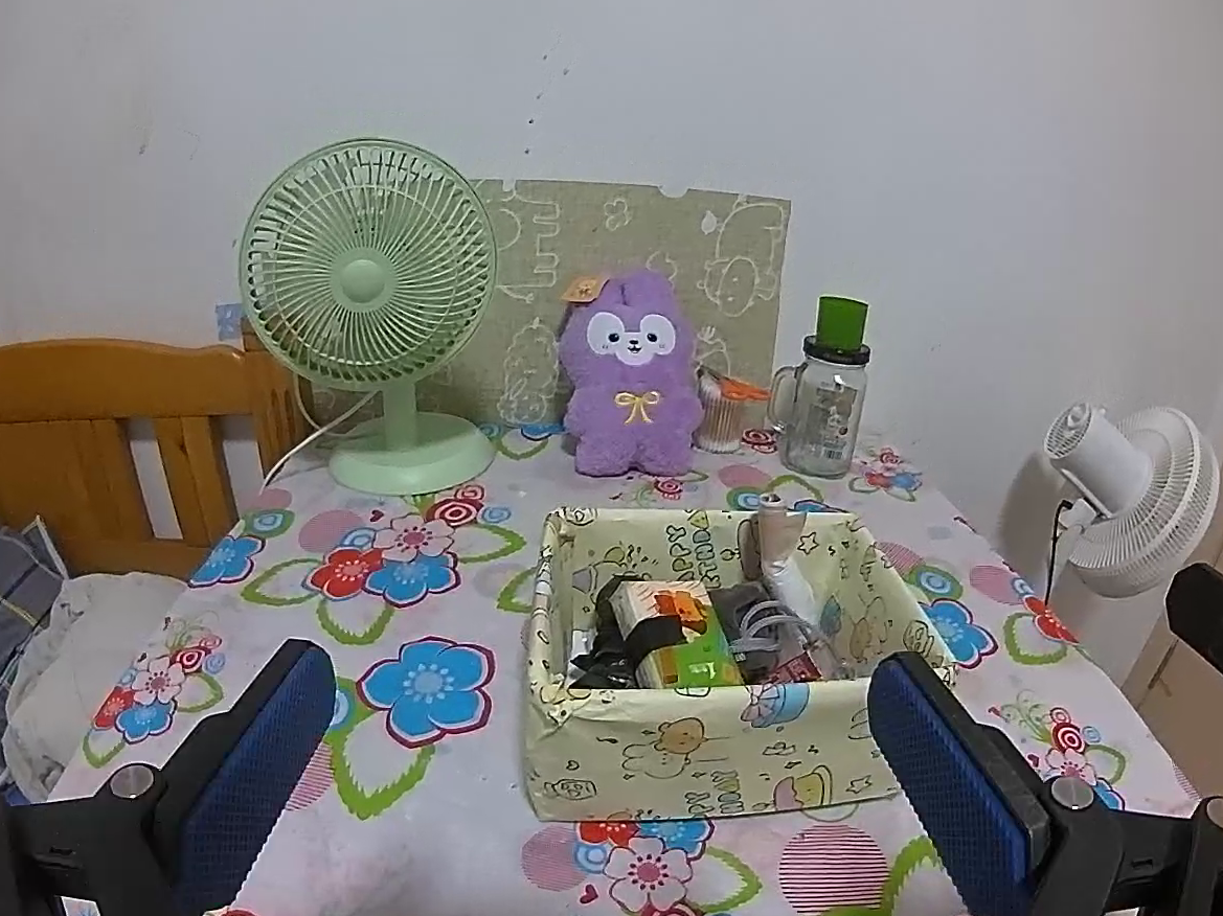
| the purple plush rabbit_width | 5.4 inches |
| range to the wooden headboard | 27.2 inches |
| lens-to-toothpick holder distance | 27.3 inches |
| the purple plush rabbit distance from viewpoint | 25.0 inches |
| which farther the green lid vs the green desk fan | the green lid |
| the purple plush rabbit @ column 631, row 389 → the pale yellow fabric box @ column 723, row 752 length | 16.8 inches |
